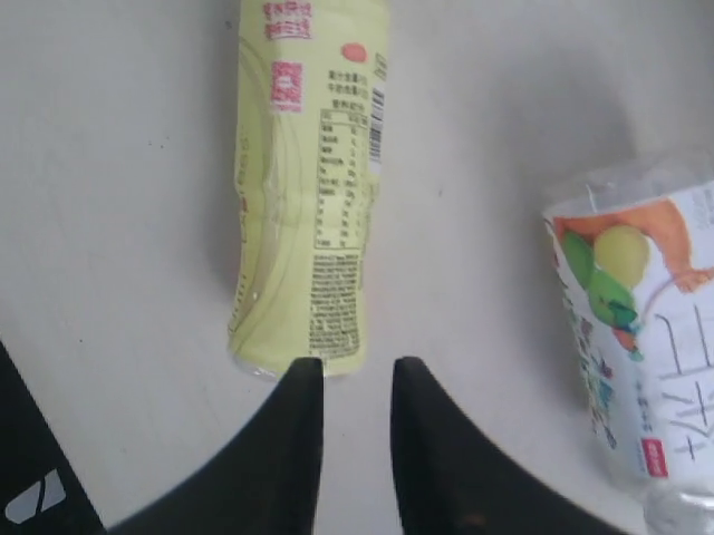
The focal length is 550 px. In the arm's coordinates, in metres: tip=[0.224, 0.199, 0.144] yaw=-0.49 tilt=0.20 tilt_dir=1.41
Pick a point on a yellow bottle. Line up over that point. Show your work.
Yellow bottle: at (302, 201)
Where the gripper would land: (370, 255)
Offset right in the image ≈ -0.025 m
Offset up in the image ≈ 0.033 m
Image right, in the arm's axes = (cos(yaw), sin(yaw)) = (cos(-0.49), sin(-0.49)) = (0.882, -0.471)
Image up, in the arm's axes = (-sin(yaw), cos(yaw)) = (0.471, 0.882)
Move = offset right * image right + offset up * image up = -0.025 * (0.882, -0.471) + 0.033 * (0.471, 0.882) = (-0.007, 0.041) m
New position = tip + move = (0.224, 0.199) + (-0.007, 0.041) = (0.217, 0.240) m
Length of the move = sqrt((-0.007)^2 + 0.041^2) = 0.042 m
Lined up before moving (within 0.02 m)? 0.042 >= 0.02, so no
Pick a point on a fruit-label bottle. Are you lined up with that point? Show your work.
Fruit-label bottle: at (630, 336)
Where the gripper would land: (370, 255)
Offset right in the image ≈ 0.106 m
Offset up in the image ≈ -0.017 m
Image right, in the arm's axes = (cos(yaw), sin(yaw)) = (cos(-0.49), sin(-0.49)) = (0.882, -0.471)
Image up, in the arm's axes = (-sin(yaw), cos(yaw)) = (0.471, 0.882)
Move = offset right * image right + offset up * image up = 0.106 * (0.882, -0.471) + (-0.017) * (0.471, 0.882) = (0.085, -0.065) m
New position = tip + move = (0.224, 0.199) + (0.085, -0.065) = (0.309, 0.134) m
Length of the move = sqrt(0.085^2 + (-0.065)^2) = 0.107 m
Lined up (within 0.02 m)? 0.107 >= 0.02, so no
